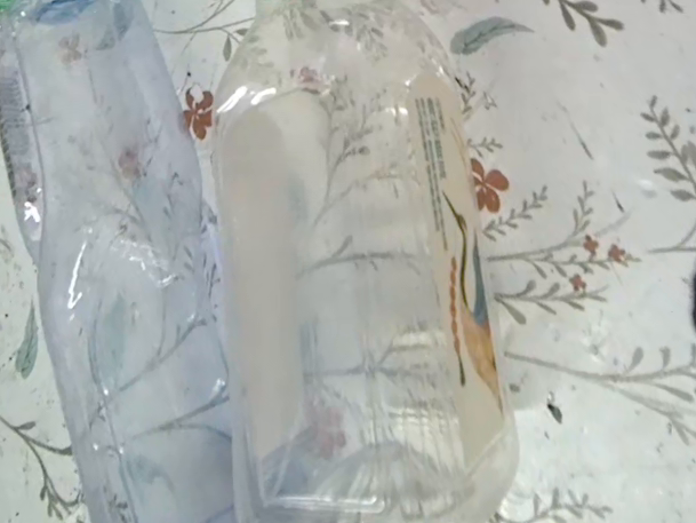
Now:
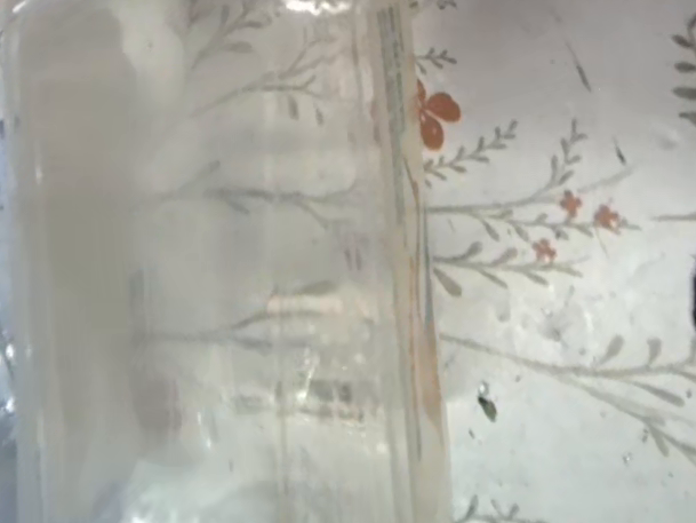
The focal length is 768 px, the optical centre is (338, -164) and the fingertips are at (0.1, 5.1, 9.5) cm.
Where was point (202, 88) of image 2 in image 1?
[339, 182]
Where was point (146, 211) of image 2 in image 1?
[309, 275]
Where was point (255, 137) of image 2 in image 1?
[374, 214]
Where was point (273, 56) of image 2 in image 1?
[382, 154]
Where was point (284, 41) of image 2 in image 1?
[387, 143]
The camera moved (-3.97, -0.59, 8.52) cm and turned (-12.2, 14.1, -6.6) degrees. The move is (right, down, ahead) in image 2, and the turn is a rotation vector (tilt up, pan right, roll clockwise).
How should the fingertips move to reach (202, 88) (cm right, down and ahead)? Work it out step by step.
Match in image 1: (339, 182)
Lens distortion: small, but non-square pixels can throw off triangulation
Depth by eye ≈ 10.7 cm
Right of the camera ≈ -1.9 cm
Down from the camera ≈ 3.3 cm
From the fingertips = (right, down, depth) - fingertips = (-1.9, 3.3, 10.7) - (0.1, 5.1, 9.5) = (-2.0, -1.8, 1.2) cm
Between the fingers? no
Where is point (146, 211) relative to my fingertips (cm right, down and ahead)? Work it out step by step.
Match in image 1: (309, 275)
Lens distortion: small, but non-square pixels can throw off triangulation
Depth by eye ≈ 10.6 cm
Right of the camera ≈ -2.7 cm
Down from the camera ≈ 4.8 cm
From the fingertips = (right, down, depth) - fingertips = (-2.7, 4.8, 10.6) - (0.1, 5.1, 9.5) = (-2.8, -0.3, 1.1) cm
Between the fingers? maybe
